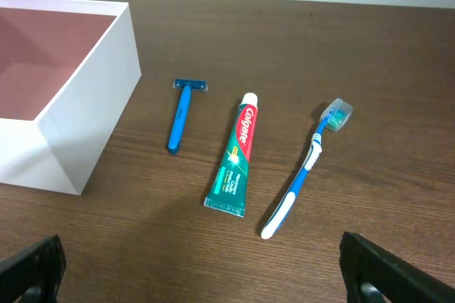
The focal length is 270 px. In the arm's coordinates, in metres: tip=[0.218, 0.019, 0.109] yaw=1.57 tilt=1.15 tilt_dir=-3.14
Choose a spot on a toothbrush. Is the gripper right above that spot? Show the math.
Toothbrush: at (337, 113)
Spot straight below the gripper: below the image
Error right in the image ≈ 0.152 m
Error up in the image ≈ 0.191 m
Image right, in the arm's axes = (cos(yaw), sin(yaw)) = (cos(1.57), sin(1.57)) = (0.001, 1.000)
Image up, in the arm's axes = (-sin(yaw), cos(yaw)) = (-1.000, 0.001)
Move = error right × image right + error up × image up = 0.152 × (0.001, 1.000) + 0.191 × (-1.000, 0.001) = (-0.191, 0.152) m
Goal = tip + move = (0.218, 0.019) + (-0.191, 0.152) = (0.027, 0.171) m
Distance to move = √((-0.191)² + 0.152²) = 0.244 m
Lined up (within 0.02 m)? 0.244 ≥ 0.02, so no
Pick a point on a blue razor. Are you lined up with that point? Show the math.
Blue razor: at (189, 84)
Spot straight below the gripper: below the image
Error right in the image ≈ -0.010 m
Error up in the image ≈ 0.249 m
Image right, in the arm's axes = (cos(yaw), sin(yaw)) = (cos(1.57), sin(1.57)) = (0.001, 1.000)
Image up, in the arm's axes = (-sin(yaw), cos(yaw)) = (-1.000, 0.001)
Move = error right × image right + error up × image up = -0.010 × (0.001, 1.000) + 0.249 × (-1.000, 0.001) = (-0.249, -0.010) m
Goal = tip + move = (0.218, 0.019) + (-0.249, -0.010) = (-0.031, 0.009) m
Distance to move = √((-0.249)² + (-0.010)²) = 0.249 m
Lined up (within 0.02 m)? 0.249 ≥ 0.02, so no
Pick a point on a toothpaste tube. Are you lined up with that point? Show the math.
Toothpaste tube: at (226, 197)
Spot straight below the gripper: below the image
Error right in the image ≈ 0.026 m
Error up in the image ≈ 0.088 m
Image right, in the arm's axes = (cos(yaw), sin(yaw)) = (cos(1.57), sin(1.57)) = (0.001, 1.000)
Image up, in the arm's axes = (-sin(yaw), cos(yaw)) = (-1.000, 0.001)
Move = error right × image right + error up × image up = 0.026 × (0.001, 1.000) + 0.088 × (-1.000, 0.001) = (-0.088, 0.026) m
Goal = tip + move = (0.218, 0.019) + (-0.088, 0.026) = (0.130, 0.045) m
Distance to move = √((-0.088)² + 0.026²) = 0.092 m
Lined up (within 0.02 m)? 0.092 ≥ 0.02, so no
